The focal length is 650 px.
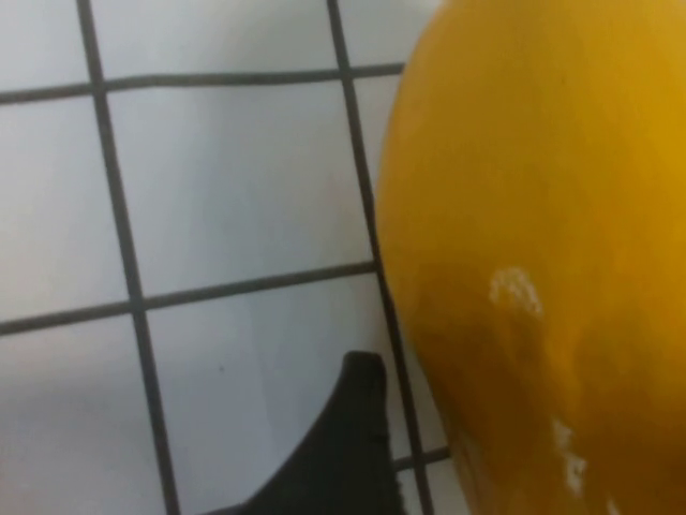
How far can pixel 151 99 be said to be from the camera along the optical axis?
12.3 centimetres

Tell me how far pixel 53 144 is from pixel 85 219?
0.048 ft

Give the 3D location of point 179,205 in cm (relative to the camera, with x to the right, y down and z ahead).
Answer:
(-3.0, -1.2, 12.2)

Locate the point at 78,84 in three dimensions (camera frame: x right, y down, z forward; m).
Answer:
(-0.048, -0.034, 0.120)

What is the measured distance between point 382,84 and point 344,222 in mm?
31

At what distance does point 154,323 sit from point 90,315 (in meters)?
0.011

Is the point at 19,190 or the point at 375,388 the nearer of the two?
the point at 375,388

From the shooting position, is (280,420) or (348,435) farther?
(280,420)

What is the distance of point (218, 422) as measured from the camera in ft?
0.395

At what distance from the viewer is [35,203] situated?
0.116 metres

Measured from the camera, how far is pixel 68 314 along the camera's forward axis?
0.115m

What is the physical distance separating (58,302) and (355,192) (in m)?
0.059

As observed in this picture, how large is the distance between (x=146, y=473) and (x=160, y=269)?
3.7 cm

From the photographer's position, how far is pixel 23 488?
11.1 centimetres

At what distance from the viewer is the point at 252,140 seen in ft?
0.418

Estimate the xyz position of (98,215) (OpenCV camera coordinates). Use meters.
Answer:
(-0.044, -0.009, 0.119)

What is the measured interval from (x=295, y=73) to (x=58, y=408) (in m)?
0.077

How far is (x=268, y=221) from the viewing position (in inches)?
4.98

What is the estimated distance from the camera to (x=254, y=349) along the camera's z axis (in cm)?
12.3

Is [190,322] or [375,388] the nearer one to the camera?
[375,388]

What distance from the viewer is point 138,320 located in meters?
0.118
